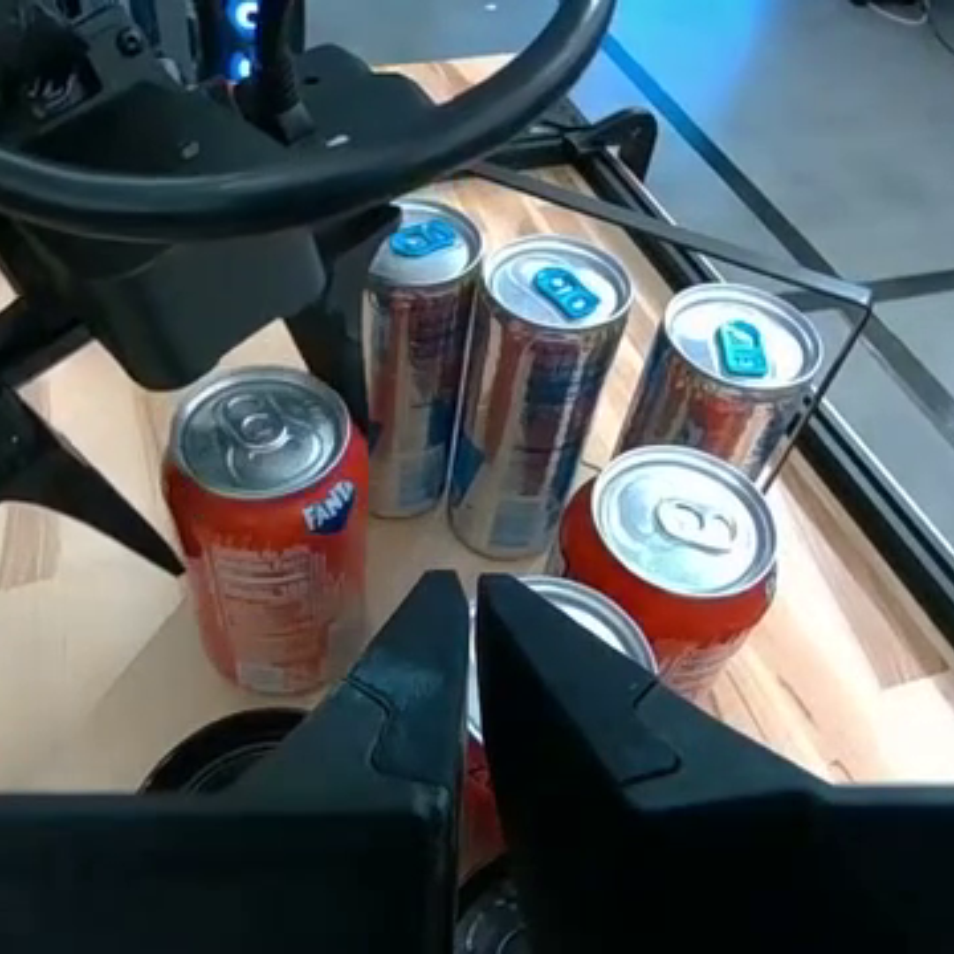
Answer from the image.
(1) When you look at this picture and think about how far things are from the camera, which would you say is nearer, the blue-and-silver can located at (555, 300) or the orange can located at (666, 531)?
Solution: orange can
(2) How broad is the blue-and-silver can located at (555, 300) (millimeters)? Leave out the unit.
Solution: 48
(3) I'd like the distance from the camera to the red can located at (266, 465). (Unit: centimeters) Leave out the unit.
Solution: 25.4
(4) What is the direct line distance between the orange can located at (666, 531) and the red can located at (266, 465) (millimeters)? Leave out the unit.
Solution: 117
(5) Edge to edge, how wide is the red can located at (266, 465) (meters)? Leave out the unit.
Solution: 0.058
